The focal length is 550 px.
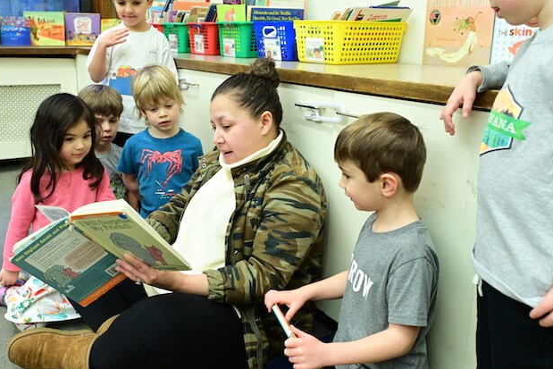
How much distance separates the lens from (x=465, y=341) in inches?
46.6

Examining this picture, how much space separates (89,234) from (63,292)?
11.9 inches

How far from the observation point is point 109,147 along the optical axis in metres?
2.05

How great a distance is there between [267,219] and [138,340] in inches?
15.8

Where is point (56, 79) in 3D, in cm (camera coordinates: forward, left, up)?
(337, 140, 67)

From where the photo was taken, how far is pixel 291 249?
130 centimetres

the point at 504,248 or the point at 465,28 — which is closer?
the point at 504,248

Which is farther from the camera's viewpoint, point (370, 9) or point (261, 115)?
point (370, 9)

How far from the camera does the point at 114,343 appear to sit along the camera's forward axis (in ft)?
4.11

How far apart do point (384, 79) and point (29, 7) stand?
3.21 meters

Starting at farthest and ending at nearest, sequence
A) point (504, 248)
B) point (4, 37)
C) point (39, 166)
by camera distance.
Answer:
point (4, 37)
point (39, 166)
point (504, 248)

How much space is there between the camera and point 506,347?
0.89 meters

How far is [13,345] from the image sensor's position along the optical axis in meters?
1.40

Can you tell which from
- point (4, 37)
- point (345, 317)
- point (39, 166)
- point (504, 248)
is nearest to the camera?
point (504, 248)

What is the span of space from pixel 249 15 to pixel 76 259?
3.85 ft

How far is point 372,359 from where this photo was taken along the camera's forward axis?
3.51 ft

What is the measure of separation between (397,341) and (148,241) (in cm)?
52

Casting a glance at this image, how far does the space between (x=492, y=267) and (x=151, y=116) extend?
4.08ft

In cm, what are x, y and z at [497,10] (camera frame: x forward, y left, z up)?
(85, -33, 26)

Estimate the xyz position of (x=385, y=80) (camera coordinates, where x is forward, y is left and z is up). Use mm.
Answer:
(1258, -246, 236)

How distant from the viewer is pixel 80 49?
324 centimetres

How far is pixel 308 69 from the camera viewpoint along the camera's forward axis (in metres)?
1.54
